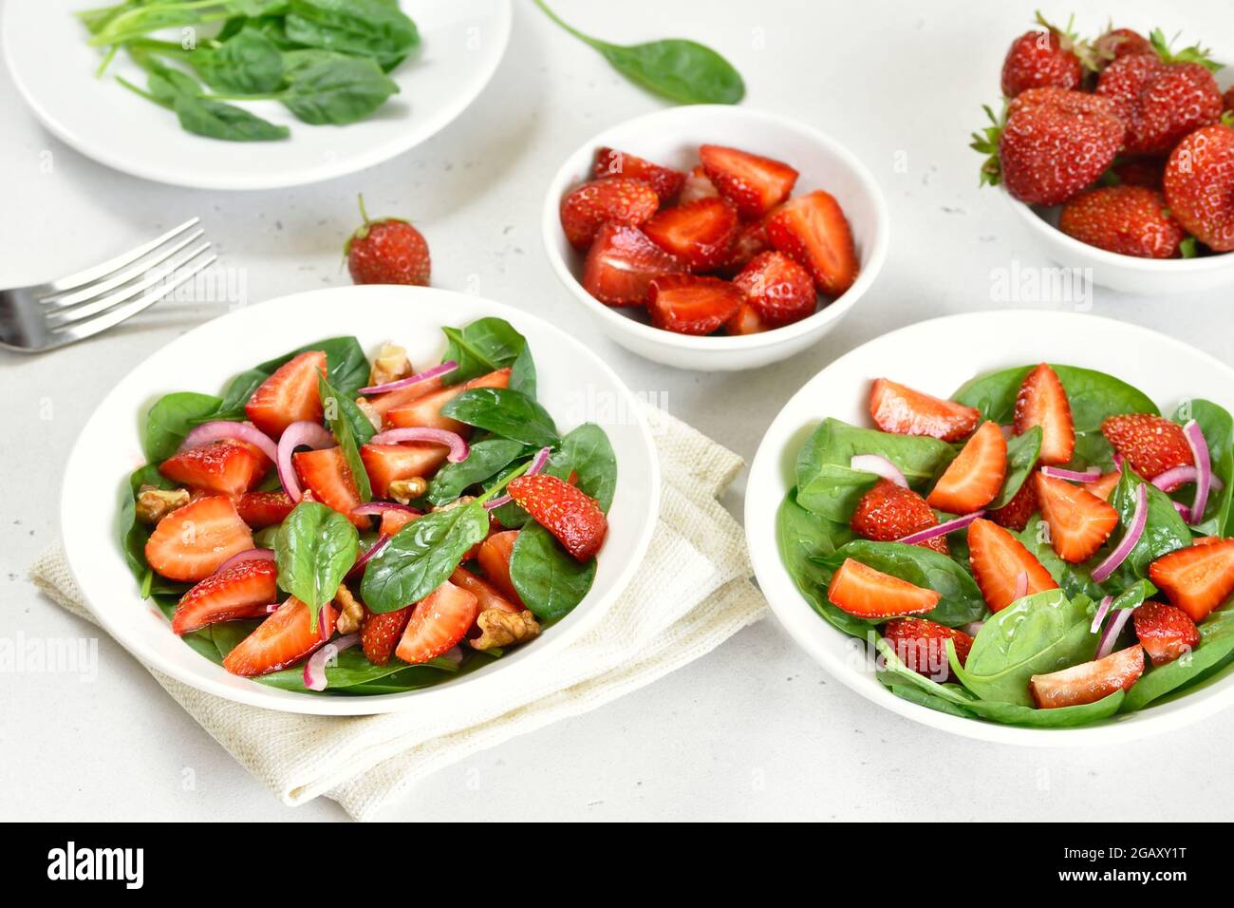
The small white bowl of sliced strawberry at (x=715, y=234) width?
about 134 mm
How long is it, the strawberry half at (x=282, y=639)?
about 40 mm
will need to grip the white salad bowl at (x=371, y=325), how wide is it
about 208 mm
